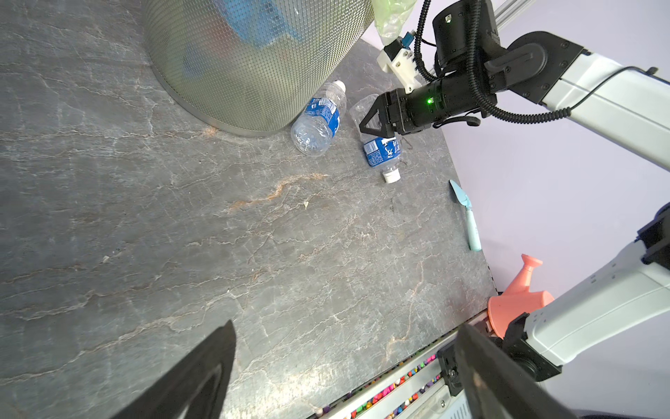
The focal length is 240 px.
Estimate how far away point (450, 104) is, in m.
0.34
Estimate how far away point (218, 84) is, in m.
0.26
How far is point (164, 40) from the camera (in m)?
0.25
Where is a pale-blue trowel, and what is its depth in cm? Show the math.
Position in the image: (473, 234)
Edges: (457, 184), (478, 250)
Span in pixels = sqrt((478 - 457)^2 + (250 - 184)^2) = 69 px
True span ≈ 17.9 cm
Depth = focal length * true span / span in pixels = 240 * 17.9 / 69 = 62.3 cm
